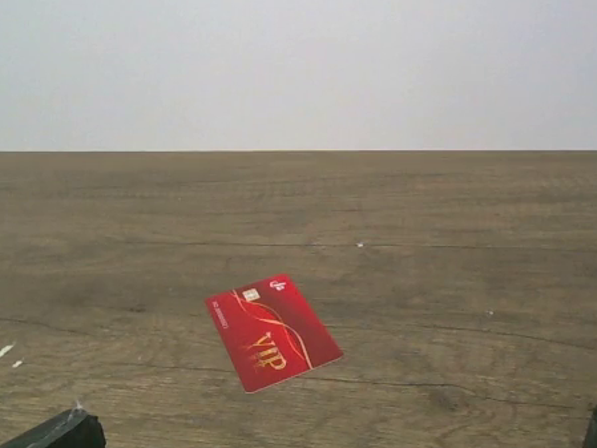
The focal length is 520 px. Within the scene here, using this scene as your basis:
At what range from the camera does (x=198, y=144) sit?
0.533m

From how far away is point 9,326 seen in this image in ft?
1.033

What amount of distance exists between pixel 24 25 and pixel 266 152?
0.812ft

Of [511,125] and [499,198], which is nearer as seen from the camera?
[499,198]

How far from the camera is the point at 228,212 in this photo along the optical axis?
0.415 meters

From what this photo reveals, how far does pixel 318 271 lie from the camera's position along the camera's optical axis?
1.100 ft

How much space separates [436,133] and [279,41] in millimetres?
164

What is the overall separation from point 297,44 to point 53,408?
0.345 m

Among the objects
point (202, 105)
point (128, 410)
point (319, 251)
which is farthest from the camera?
point (202, 105)

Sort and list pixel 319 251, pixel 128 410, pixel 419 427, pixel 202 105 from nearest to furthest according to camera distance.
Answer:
1. pixel 419 427
2. pixel 128 410
3. pixel 319 251
4. pixel 202 105

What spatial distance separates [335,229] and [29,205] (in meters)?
0.267

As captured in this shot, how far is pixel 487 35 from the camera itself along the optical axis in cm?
43.1

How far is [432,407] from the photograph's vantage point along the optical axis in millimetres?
233

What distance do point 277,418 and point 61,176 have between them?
368 millimetres

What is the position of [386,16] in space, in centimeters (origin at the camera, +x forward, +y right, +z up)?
(43.9, 7.4, 17.3)

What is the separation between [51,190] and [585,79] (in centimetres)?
47.8

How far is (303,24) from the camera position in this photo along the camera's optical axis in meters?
0.455

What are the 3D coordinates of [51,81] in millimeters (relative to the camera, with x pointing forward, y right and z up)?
(527, -239, 138)

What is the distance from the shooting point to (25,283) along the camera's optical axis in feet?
1.158

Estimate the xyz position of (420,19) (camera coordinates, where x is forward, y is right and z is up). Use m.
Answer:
(0.435, 0.102, 0.170)

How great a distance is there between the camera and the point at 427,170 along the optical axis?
17.73 inches

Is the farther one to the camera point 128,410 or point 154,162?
point 154,162

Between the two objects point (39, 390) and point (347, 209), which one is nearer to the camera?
point (39, 390)
